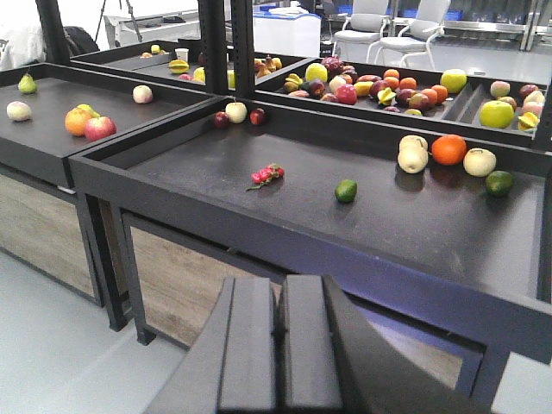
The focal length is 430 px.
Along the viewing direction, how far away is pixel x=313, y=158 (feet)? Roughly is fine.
4 feet
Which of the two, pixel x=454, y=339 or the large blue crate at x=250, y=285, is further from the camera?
I don't see a large blue crate.
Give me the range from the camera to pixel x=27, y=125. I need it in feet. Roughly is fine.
5 feet
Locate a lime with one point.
x=346, y=190
